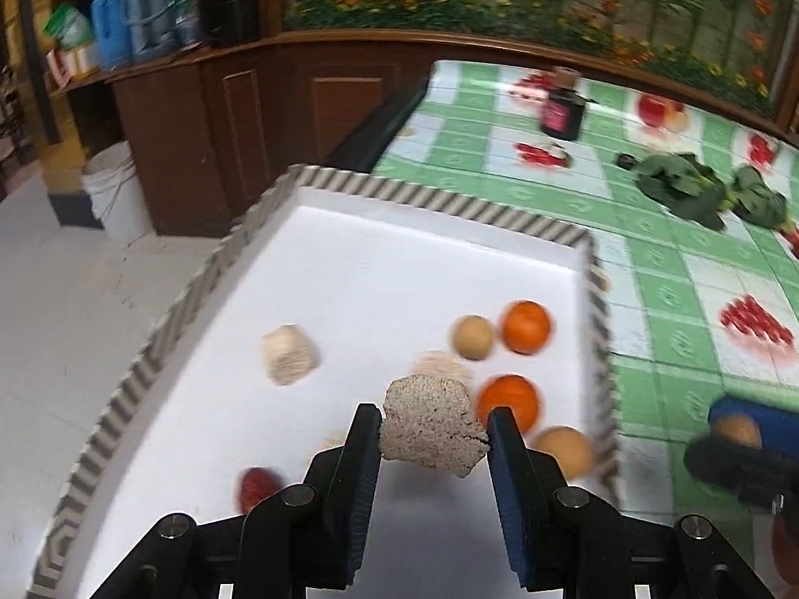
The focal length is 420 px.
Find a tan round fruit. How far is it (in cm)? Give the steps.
Location: (473, 337)
Edge pixels: (451, 330), (493, 344)
Size in pixels = sqrt((493 - 451)^2 + (344 - 330)^2) = 44 px
True size: about 2.4 cm
Distance = focal length * true size / size in pixels = 420 * 2.4 / 44 = 22.9 cm
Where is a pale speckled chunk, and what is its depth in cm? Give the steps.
Location: (431, 430)
Edge pixels: (425, 467), (447, 377)
Size in pixels = sqrt((447 - 425)^2 + (467 - 377)^2) = 93 px
True size: about 2.7 cm
Distance = focal length * true size / size in pixels = 420 * 2.7 / 93 = 12.2 cm
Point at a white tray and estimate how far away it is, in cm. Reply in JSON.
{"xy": [369, 256], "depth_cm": 28.4}
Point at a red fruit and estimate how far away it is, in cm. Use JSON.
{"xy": [257, 487], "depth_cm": 15.5}
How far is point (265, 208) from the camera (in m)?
0.26
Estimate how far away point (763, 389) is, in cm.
24.1
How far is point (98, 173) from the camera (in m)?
1.23
